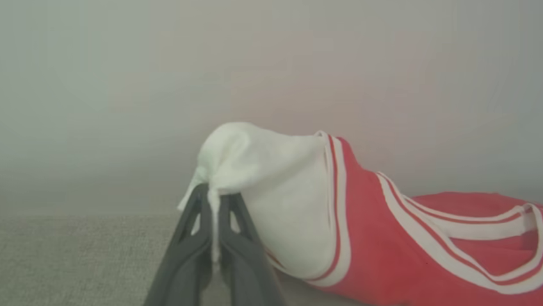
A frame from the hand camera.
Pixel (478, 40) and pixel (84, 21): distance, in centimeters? approximately 36.2 cm
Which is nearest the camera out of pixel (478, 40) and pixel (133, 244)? pixel (133, 244)
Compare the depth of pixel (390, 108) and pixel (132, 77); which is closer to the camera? pixel (132, 77)
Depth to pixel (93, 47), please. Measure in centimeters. approximately 25.9 cm
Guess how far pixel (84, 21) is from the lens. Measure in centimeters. approximately 24.9 cm
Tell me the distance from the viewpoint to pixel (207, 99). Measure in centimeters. approximately 30.1 cm
